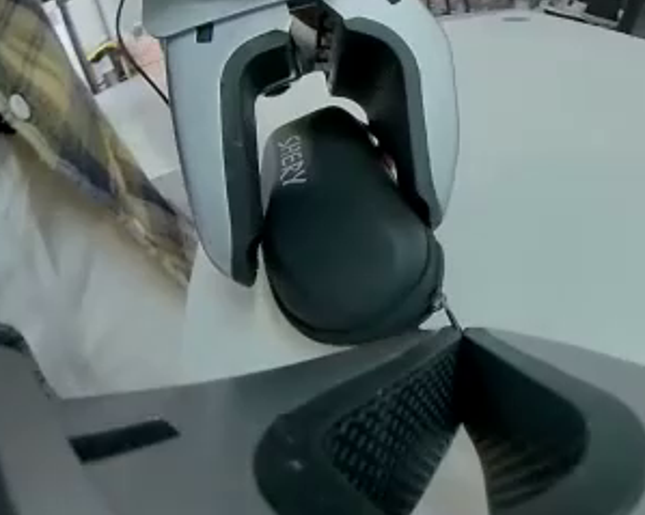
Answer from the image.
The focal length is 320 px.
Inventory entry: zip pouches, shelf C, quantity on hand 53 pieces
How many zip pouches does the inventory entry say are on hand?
53 pieces
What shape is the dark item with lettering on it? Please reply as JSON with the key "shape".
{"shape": "rounded oval"}
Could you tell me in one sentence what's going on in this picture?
A gripper with pale, dark-lined jaws is around a dark zippered case above a white surface, with another gripper-like part in the foreground and plaid fabric off to the left.
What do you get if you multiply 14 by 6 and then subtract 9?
75
Give the depth of the case at [335, 235] relative to the camera. (Unit: cm)
12.2 cm
